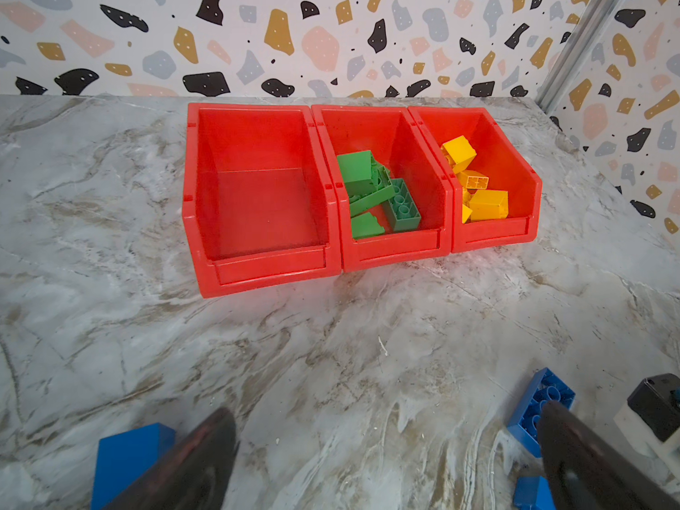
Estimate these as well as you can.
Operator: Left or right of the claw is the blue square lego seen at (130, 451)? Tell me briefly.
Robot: To grasp the blue square lego seen at (130, 451), the jaws have to slide left.
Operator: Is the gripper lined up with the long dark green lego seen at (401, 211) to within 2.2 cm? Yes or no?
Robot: No
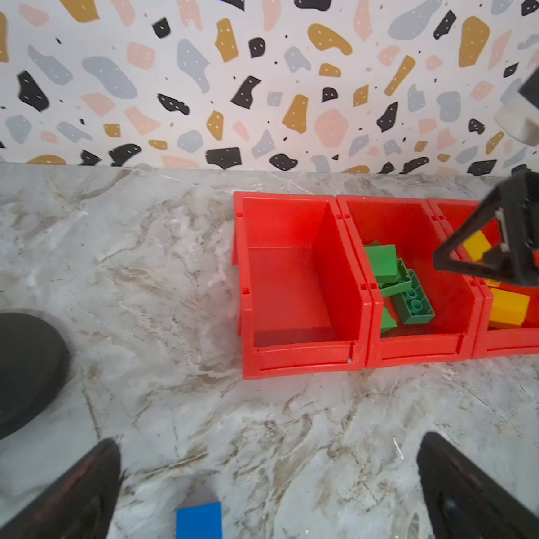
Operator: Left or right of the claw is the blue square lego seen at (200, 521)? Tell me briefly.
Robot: To grasp the blue square lego seen at (200, 521), the jaws have to slide left.
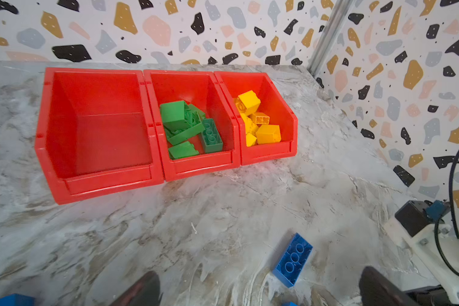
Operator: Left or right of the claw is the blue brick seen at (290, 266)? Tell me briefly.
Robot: To grasp the blue brick seen at (290, 266), the jaws have to slide right.
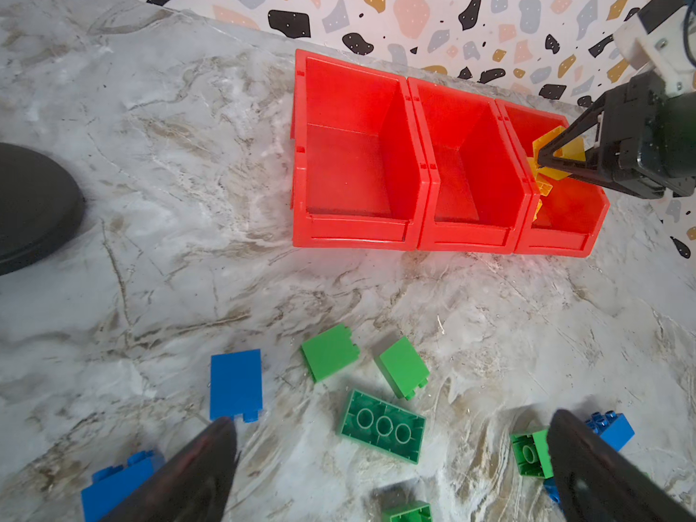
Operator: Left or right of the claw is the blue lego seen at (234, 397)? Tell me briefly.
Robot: To grasp the blue lego seen at (234, 397), the jaws have to slide left.
